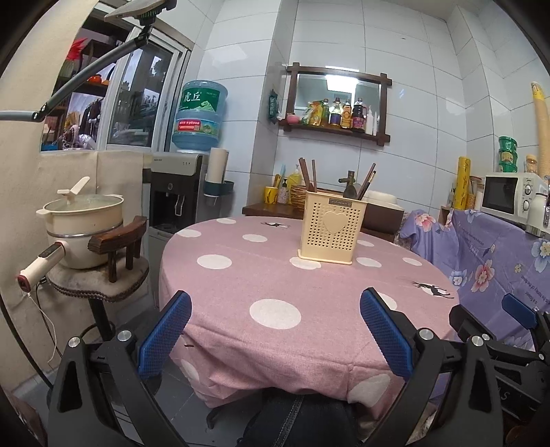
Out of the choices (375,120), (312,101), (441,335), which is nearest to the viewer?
(441,335)

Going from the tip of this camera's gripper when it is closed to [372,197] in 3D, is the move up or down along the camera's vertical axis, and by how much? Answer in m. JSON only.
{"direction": "up", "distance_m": 0.187}

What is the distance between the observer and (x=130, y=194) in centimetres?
87.8

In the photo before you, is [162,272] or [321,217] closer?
[162,272]

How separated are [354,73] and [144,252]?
5.950 feet

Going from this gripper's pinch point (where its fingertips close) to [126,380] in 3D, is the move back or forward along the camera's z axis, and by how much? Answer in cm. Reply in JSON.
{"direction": "back", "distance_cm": 9.0}

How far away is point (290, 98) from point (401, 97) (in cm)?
82.8

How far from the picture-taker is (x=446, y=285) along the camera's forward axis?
39.3 centimetres

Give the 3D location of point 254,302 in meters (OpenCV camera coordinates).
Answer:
(-0.030, 0.104, 0.291)

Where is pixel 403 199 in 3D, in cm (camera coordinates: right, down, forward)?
(89.7, -21.4, 127.0)

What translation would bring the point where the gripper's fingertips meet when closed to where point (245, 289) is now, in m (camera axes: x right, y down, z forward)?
(-0.047, 0.058, 0.193)

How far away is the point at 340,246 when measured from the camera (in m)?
0.47

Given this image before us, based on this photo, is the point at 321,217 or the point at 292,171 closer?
the point at 321,217

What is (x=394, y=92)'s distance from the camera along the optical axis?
1.10 metres

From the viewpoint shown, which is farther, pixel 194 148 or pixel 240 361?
pixel 194 148

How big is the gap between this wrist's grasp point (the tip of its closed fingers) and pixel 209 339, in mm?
155

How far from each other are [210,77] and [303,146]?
2.653 ft

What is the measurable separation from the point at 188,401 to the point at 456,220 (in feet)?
5.63

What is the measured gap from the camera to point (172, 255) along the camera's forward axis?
39.6 cm

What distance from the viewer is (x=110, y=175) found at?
734 mm

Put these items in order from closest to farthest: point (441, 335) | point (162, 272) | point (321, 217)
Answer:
point (441, 335), point (162, 272), point (321, 217)

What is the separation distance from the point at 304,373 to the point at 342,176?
135.1 cm

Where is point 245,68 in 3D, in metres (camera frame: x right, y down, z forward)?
(-0.179, -0.971, 0.979)

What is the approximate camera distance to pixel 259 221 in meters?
0.80

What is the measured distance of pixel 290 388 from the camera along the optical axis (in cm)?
19.4

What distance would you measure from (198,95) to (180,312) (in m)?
1.09

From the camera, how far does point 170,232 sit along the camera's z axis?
3.268 ft
